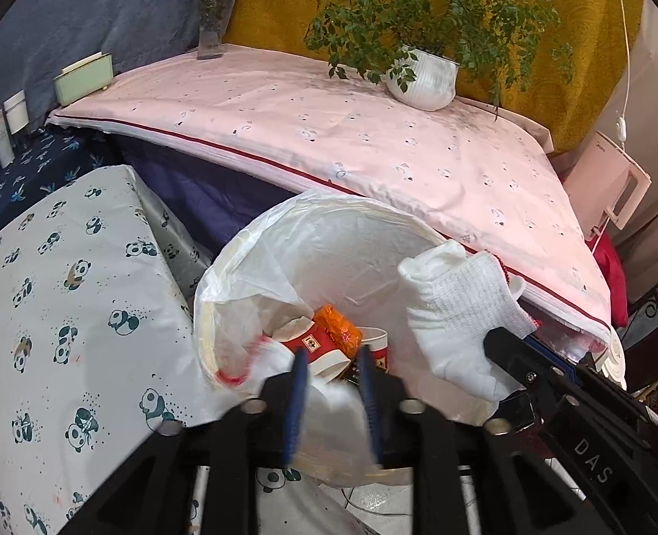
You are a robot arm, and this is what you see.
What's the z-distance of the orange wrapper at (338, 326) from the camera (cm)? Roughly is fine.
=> 36
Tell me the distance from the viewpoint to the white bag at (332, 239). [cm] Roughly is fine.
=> 30
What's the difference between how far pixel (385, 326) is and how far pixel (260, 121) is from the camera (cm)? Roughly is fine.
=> 5
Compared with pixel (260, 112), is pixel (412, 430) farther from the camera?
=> no
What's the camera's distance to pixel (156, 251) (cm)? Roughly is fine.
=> 24
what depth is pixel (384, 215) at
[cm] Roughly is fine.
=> 28
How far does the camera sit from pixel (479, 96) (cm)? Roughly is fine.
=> 63
